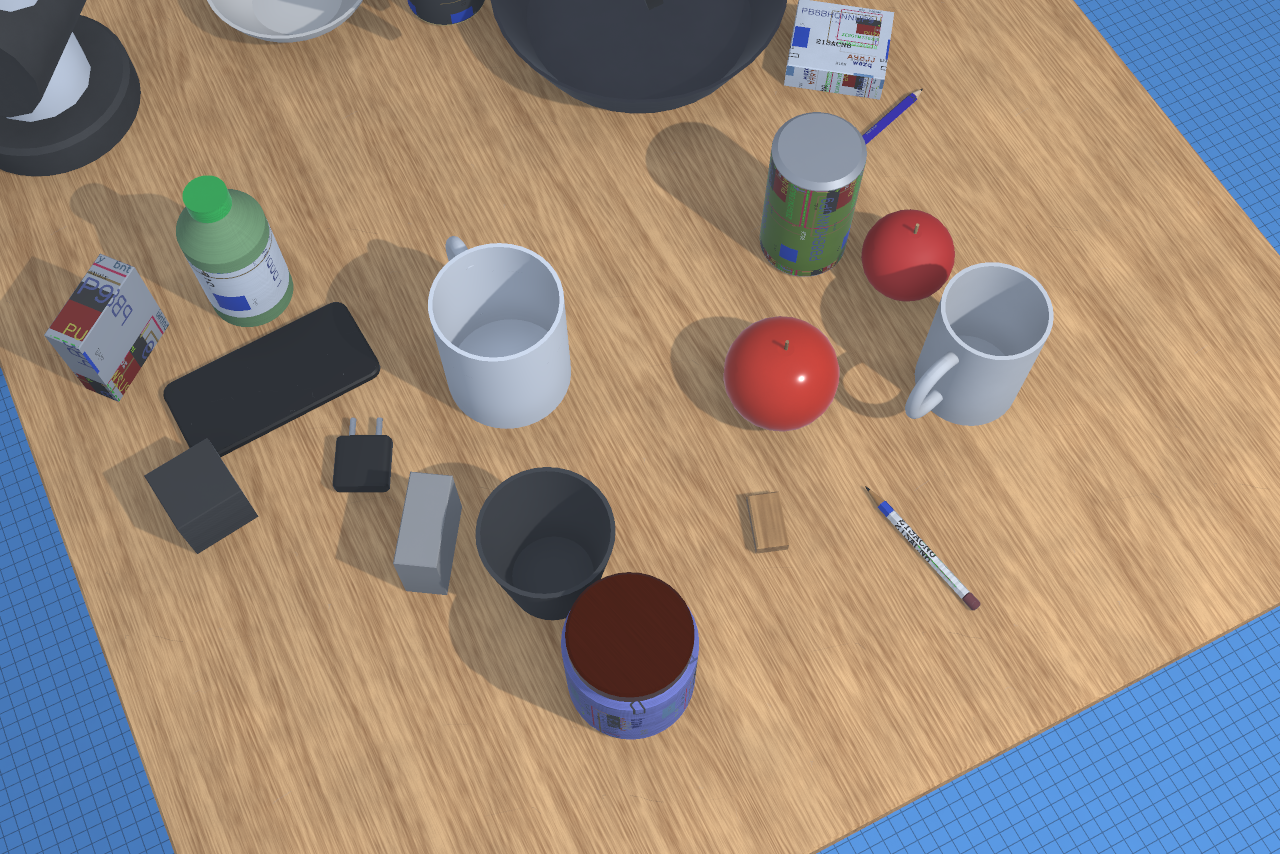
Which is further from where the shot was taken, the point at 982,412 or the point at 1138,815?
the point at 1138,815

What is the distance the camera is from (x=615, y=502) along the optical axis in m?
1.014

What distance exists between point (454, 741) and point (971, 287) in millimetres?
468

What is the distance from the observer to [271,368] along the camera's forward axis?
41.35 inches

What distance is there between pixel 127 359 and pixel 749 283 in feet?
1.505

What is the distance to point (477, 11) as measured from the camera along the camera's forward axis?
1.193 m

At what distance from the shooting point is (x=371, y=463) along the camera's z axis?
1.011m

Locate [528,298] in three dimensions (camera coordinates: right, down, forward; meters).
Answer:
(-0.080, -0.093, 1.038)

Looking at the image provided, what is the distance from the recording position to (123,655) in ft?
3.178

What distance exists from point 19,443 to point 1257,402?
4.587ft

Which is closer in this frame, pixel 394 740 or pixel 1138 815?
pixel 394 740

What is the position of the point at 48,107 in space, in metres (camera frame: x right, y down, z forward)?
(-0.453, -0.245, 1.102)

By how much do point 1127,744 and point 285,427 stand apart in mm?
1035

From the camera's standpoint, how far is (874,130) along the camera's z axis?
113.9cm

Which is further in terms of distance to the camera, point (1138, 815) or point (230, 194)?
point (1138, 815)

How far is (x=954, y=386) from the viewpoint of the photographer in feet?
3.267

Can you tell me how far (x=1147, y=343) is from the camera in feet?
3.500
